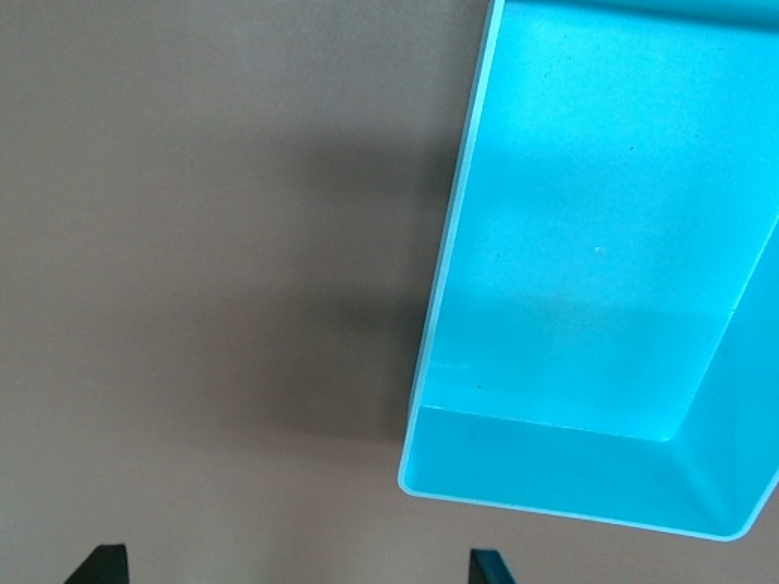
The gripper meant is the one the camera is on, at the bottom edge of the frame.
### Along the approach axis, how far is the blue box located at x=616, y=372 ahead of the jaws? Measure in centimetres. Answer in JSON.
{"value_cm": 29.3}

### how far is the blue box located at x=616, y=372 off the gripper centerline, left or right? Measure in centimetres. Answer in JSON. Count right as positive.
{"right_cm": 23.0}

